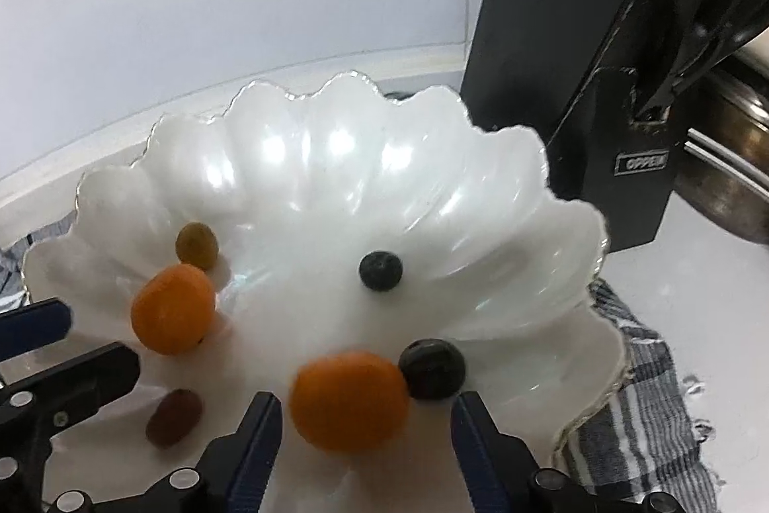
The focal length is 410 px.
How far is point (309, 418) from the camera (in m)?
0.144
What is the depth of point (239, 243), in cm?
23.9
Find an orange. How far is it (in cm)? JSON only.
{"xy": [172, 309], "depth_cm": 17.3}
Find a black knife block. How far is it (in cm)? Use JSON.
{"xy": [586, 33], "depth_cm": 12.6}
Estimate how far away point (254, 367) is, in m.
0.193
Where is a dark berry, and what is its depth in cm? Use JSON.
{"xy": [432, 368], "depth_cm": 16.0}
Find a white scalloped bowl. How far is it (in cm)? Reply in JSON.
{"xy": [360, 165], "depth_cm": 24.1}
